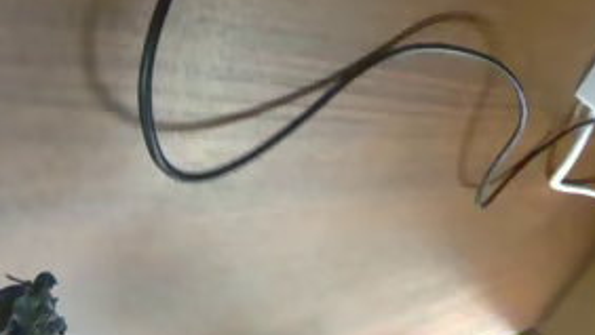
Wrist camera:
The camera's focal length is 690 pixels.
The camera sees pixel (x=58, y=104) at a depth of 26.8 cm.
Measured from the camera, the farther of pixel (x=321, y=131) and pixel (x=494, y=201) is pixel (x=494, y=201).
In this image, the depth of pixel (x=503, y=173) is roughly 55.4 cm.
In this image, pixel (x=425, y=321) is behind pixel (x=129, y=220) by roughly 34.4 cm.
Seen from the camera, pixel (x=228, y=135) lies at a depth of 33.3 cm.
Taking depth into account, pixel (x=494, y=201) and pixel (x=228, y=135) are 32.3 cm apart.
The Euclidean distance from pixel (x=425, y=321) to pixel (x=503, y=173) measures 19.6 cm.
